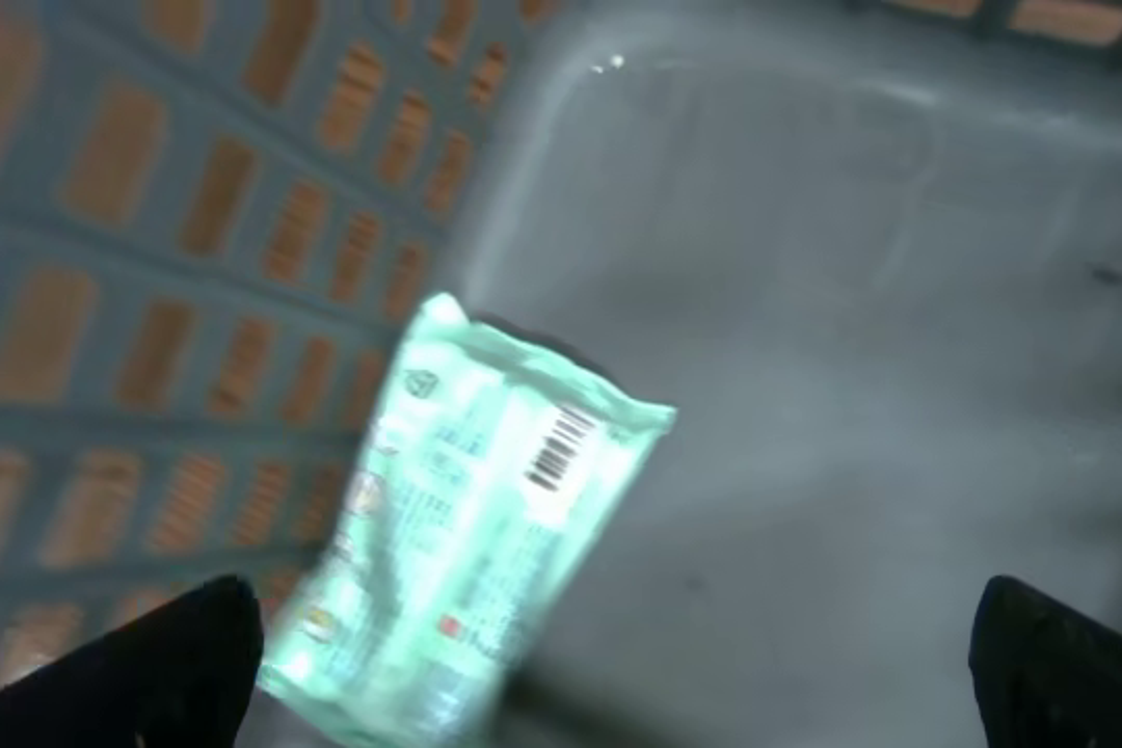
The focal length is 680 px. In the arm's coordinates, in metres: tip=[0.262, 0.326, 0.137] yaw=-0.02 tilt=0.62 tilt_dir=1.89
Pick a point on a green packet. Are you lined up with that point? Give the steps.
Green packet: pixel (481, 518)
Going straight down, the gripper lands at: (688, 530)
Error right in the picture ≈ -0.059 m
Error up in the picture ≈ 0.004 m
Picture right, in the arm's axes = (cos(yaw), sin(yaw)) = (cos(-0.02), sin(-0.02)) = (1.000, -0.020)
Picture up, in the arm's axes = (-sin(yaw), cos(yaw)) = (0.020, 1.000)
Move = error right · picture right + error up · picture up = -0.059 · (1.000, -0.020) + 0.004 · (0.020, 1.000) = (-0.059, 0.005) m
Goal = tip + move = (0.262, 0.326) + (-0.059, 0.005) = (0.203, 0.331) m
Length of the move = √((-0.059)² + 0.005²) = 0.059 m
Lined up (within 0.02 m)? 0.059 ≥ 0.02, so no
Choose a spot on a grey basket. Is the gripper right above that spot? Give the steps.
Grey basket: pixel (125, 229)
Going straight down, the gripper lands at: (688, 530)
Error right in the picture ≈ -0.103 m
Error up in the picture ≈ 0.067 m
Picture right, in the arm's axes = (cos(yaw), sin(yaw)) = (cos(-0.02), sin(-0.02)) = (1.000, -0.020)
Picture up, in the arm's axes = (-sin(yaw), cos(yaw)) = (0.020, 1.000)
Move = error right · picture right + error up · picture up = -0.103 · (1.000, -0.020) + 0.067 · (0.020, 1.000) = (-0.102, 0.069) m
Goal = tip + move = (0.262, 0.326) + (-0.102, 0.069) = (0.160, 0.395) m
Length of the move = √((-0.102)² + 0.069²) = 0.123 m
Lined up (within 0.02 m)? 0.123 ≥ 0.02, so no
